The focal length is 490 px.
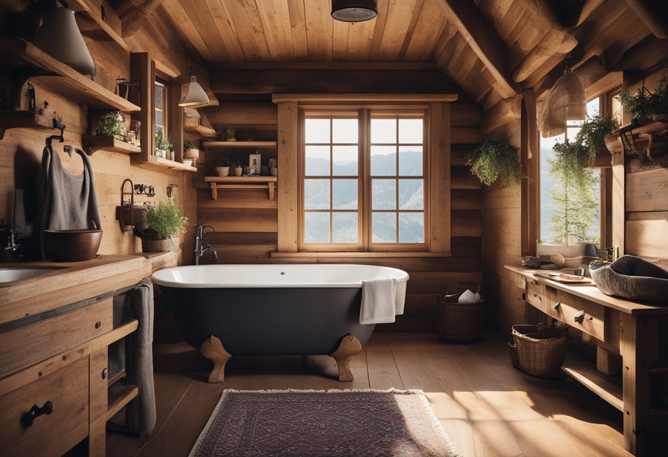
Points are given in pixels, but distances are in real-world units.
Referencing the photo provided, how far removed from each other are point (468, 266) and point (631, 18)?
8.73 feet

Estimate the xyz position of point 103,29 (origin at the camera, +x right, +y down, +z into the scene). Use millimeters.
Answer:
(-1303, -1126, 2758)

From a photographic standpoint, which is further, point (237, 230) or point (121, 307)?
point (237, 230)

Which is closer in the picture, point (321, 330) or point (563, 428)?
point (563, 428)

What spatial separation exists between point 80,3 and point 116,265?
1.37 m

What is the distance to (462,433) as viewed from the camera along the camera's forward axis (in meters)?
2.58

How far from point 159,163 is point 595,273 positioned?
2981 millimetres

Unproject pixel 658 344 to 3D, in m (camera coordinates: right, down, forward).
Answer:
(1.53, 0.55, 2.30)

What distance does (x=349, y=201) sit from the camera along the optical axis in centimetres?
494

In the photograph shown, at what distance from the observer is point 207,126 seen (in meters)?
4.82

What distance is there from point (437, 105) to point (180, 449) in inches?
149

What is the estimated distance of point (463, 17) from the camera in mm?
3594

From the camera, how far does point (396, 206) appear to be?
16.2 ft

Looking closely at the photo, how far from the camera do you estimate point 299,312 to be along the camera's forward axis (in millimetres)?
3340

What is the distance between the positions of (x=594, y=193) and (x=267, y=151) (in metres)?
2.95

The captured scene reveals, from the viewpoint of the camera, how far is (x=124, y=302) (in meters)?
2.43

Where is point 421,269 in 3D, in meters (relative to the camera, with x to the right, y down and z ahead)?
(0.86, 0.41, 4.84)

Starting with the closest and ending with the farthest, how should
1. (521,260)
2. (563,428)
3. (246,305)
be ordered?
1. (563,428)
2. (246,305)
3. (521,260)

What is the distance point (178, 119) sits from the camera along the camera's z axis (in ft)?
13.9

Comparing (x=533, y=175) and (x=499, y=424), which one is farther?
(x=533, y=175)

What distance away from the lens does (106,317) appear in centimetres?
222

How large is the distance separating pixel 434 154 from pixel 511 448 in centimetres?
302

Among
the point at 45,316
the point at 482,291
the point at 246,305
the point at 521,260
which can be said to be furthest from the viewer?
the point at 482,291
